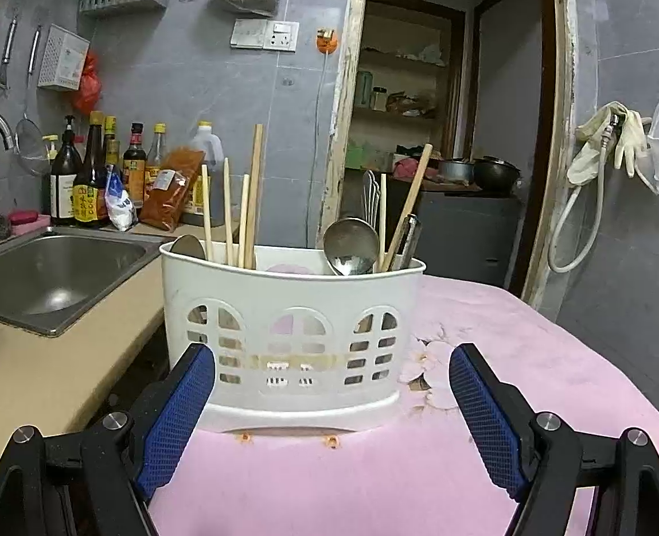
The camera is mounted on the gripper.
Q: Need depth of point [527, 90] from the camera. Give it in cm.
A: 124.7 centimetres
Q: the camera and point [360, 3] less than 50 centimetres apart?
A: no
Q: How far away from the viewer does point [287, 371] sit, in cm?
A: 22.2 centimetres
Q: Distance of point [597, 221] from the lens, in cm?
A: 81.2 centimetres
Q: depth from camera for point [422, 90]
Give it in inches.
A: 80.1 inches
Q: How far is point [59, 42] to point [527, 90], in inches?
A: 67.5 inches
